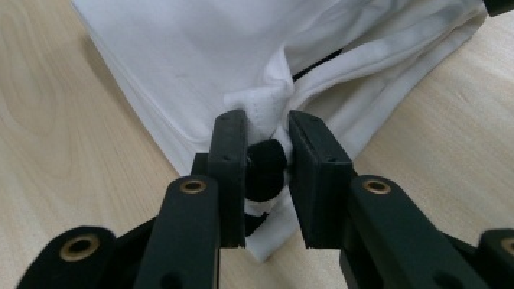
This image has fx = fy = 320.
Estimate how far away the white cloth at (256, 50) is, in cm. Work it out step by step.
Physical span: about 20.4 cm
Opposite edges: (108, 66), (477, 27)
Apparent span = sqrt((477 - 108)^2 + (66 - 27)^2) = 371 px
Depth = focal length * physical span / apparent span = 320 * 20.4 / 371 = 17.6 cm
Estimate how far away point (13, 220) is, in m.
0.14
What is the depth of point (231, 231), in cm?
7.6
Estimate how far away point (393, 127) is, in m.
0.14
